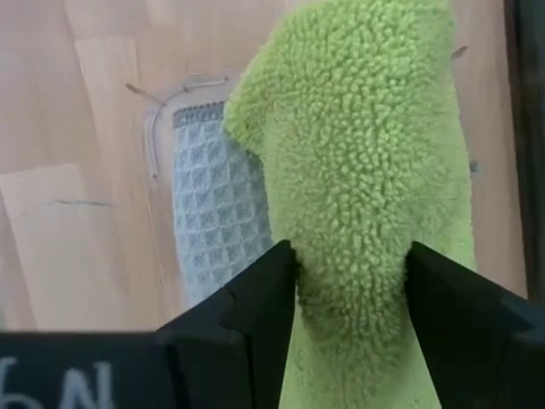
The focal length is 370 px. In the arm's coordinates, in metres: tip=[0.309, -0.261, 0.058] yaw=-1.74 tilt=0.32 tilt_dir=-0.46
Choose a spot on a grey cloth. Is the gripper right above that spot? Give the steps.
Grey cloth: at (217, 183)
Spot straight below the gripper: (344, 267)
Error right in the image ≈ -0.043 m
Error up in the image ≈ 0.024 m
Image right, in the arm's axes = (cos(yaw), sin(yaw)) = (cos(-1.74), sin(-1.74)) = (-0.168, -0.986)
Image up, in the arm's axes = (-sin(yaw), cos(yaw)) = (0.986, -0.168)
Move = error right × image right + error up × image up = -0.043 × (-0.168, -0.986) + 0.024 × (0.986, -0.168) = (0.031, 0.038) m
Target = tip + move = (0.309, -0.261) + (0.031, 0.038) = (0.340, -0.223) m
Length of the move = √(0.031² + 0.038²) = 0.049 m
Lined up (within 0.02 m)? 0.049 ≥ 0.02, so no
